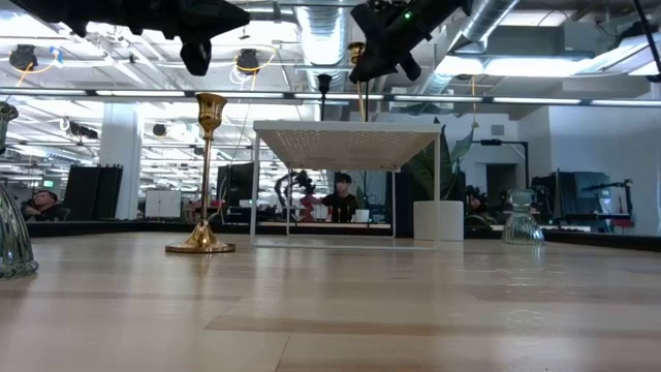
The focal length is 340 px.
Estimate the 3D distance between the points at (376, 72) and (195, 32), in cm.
29.2
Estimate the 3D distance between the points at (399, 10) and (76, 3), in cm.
43.9
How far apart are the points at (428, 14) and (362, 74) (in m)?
0.136
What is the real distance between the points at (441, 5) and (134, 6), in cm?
41.8
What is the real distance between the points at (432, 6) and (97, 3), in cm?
44.6
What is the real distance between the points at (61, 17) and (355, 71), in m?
0.411
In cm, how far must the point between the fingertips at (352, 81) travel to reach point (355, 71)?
1.8
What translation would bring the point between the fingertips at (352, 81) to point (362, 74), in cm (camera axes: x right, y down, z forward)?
1.5, -0.4, -2.2
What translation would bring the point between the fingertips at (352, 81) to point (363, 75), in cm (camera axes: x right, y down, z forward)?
1.7, -0.2, -2.1
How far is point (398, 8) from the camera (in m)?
0.543
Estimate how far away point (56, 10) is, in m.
0.386
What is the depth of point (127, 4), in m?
0.393
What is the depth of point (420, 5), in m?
0.517
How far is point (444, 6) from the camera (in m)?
0.511
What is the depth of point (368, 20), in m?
0.490
